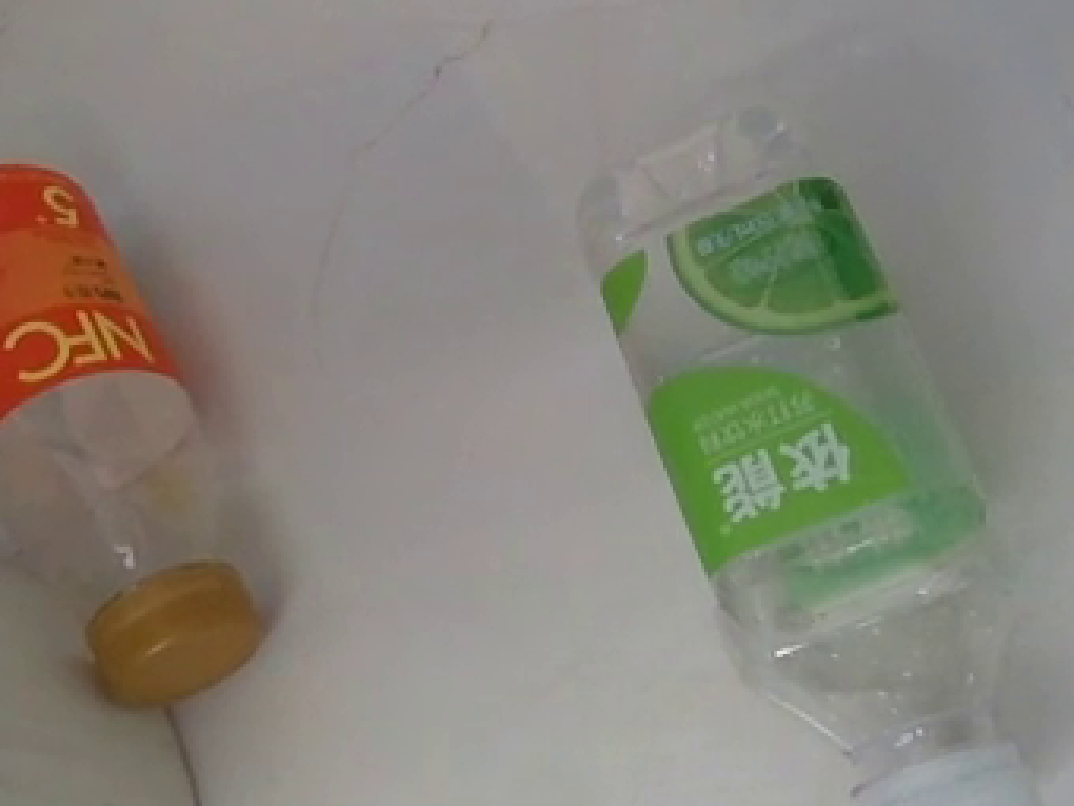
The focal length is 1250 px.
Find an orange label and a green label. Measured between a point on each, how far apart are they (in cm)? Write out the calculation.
Orange label: at (14, 273), depth: about 32.4 cm
Green label: at (772, 453), depth: about 24.3 cm
Offset across the image: about 19.1 cm
Depth offset = 32.4 - 24.3 = 8.1 cm
Total distance = sqrt(offset across the image^2 + depth offset^2) = sqrt(19.1^2 + 8.1^2) = 20.7 cm
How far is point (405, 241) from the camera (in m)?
0.354
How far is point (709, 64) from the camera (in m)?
0.335
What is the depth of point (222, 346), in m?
0.365
